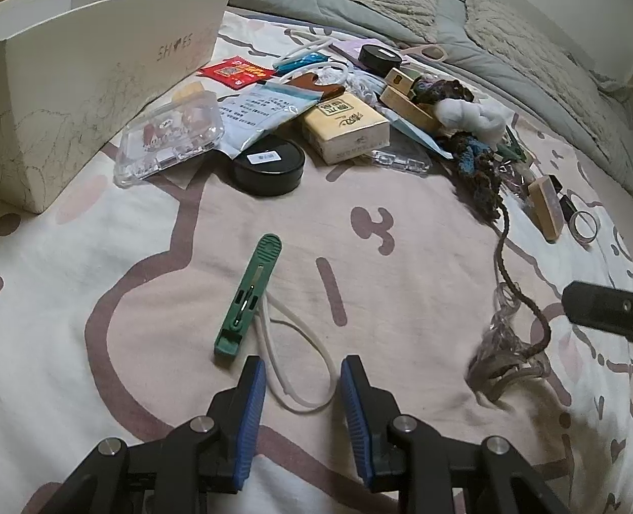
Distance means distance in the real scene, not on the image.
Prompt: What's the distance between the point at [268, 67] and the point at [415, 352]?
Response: 35.7 cm

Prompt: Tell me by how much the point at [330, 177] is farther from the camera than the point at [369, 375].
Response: 8.5 cm

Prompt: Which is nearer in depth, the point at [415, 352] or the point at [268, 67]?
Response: the point at [415, 352]

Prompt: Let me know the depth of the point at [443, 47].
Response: 66.4 cm

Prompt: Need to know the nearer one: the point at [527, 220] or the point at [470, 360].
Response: the point at [470, 360]

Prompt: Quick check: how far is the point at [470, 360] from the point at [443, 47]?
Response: 86.1 cm

